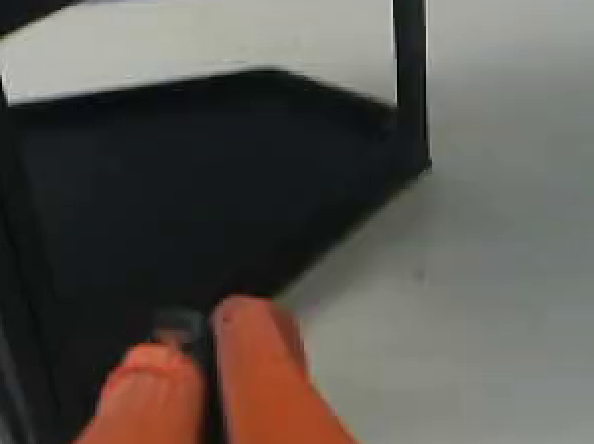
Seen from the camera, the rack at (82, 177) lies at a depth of 0.49 meters.
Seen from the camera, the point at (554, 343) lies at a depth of 0.38 meters.
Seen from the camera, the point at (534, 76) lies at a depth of 0.53 meters.
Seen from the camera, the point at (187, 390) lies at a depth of 0.10 meters.
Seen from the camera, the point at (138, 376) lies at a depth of 0.10 meters.
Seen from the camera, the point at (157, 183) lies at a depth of 0.48 meters.
